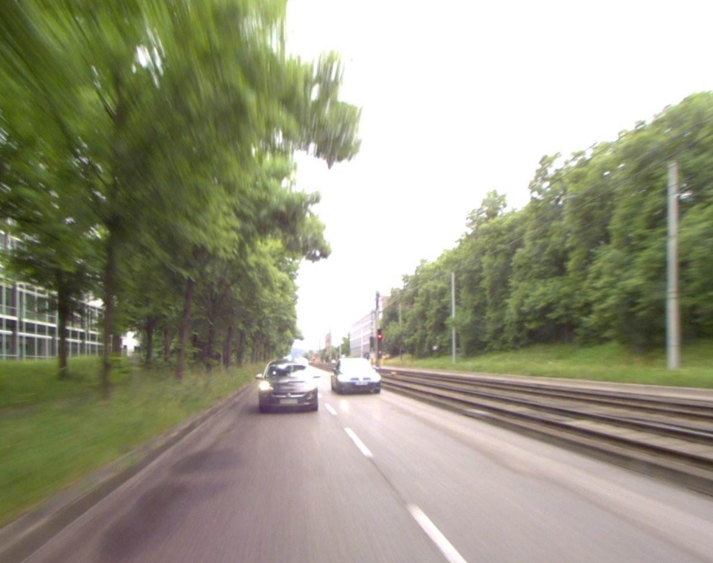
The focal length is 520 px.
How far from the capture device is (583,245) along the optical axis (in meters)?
41.8

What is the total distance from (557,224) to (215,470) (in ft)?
144

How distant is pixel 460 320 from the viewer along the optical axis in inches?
2359

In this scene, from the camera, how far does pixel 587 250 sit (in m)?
42.2

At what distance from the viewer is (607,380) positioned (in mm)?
31602

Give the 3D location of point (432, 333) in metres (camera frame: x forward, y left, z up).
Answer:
(76.29, -10.15, -7.63)

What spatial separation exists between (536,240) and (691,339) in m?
19.2

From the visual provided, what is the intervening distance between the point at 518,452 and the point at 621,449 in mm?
1494

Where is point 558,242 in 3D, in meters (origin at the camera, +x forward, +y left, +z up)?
(46.75, -16.10, 2.87)

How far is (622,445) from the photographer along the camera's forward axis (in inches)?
386

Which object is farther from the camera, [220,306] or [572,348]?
[572,348]

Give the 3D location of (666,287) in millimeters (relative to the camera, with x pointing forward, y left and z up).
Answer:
(31524, -16587, -588)

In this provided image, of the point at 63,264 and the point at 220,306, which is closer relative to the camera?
the point at 63,264

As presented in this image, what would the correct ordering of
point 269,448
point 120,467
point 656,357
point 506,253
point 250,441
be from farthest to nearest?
1. point 506,253
2. point 656,357
3. point 250,441
4. point 269,448
5. point 120,467

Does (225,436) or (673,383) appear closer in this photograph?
(225,436)

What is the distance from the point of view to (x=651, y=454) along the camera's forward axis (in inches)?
362

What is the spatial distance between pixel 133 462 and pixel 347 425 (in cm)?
599

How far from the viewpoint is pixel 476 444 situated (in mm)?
9637

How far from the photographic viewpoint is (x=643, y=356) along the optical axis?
33.7m

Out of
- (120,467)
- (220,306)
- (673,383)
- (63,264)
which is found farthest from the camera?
(673,383)

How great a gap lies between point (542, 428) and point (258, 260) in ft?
42.6

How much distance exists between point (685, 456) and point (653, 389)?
20.7 m

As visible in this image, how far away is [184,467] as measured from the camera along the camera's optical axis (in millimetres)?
7599
